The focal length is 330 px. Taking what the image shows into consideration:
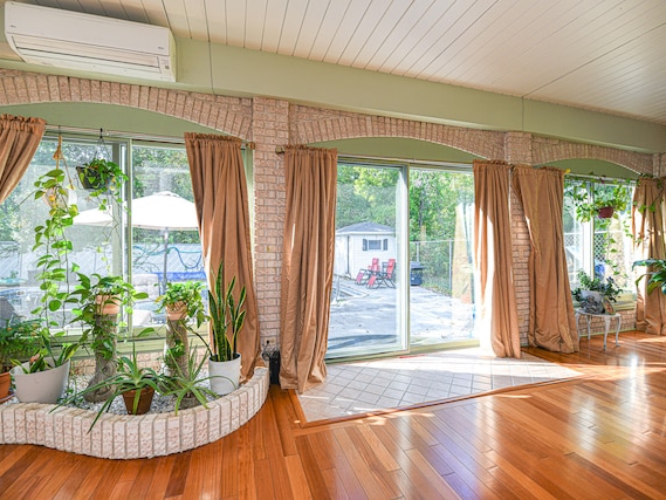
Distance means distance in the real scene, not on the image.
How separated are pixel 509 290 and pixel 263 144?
10.3 ft

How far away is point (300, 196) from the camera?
301cm

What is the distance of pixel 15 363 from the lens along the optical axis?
2262 mm

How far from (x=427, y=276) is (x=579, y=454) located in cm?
212

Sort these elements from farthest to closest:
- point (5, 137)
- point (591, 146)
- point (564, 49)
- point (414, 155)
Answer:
point (591, 146) → point (414, 155) → point (564, 49) → point (5, 137)

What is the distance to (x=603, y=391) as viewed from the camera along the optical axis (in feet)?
9.54

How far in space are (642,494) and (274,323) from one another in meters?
2.63

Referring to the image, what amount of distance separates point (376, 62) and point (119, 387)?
3369 millimetres

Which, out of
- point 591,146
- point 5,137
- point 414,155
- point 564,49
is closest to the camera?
point 5,137

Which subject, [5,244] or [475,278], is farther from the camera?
[475,278]

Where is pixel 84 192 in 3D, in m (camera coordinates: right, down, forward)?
(-2.18, -0.50, 2.80)

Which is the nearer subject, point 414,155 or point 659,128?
point 414,155

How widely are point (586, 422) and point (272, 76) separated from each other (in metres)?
3.73

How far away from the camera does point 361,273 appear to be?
12.1 feet

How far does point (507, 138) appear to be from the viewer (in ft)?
13.0

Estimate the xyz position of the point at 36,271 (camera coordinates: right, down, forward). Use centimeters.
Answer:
(-252, 18, 271)

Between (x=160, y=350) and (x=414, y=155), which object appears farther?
(x=414, y=155)

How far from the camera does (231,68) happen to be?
9.15ft

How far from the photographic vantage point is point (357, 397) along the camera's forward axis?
2.75 m

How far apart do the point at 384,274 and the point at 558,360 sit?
213 centimetres

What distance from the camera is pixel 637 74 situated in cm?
331

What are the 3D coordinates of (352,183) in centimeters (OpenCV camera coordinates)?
(22, -73, 358)

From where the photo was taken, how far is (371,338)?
3.70 meters
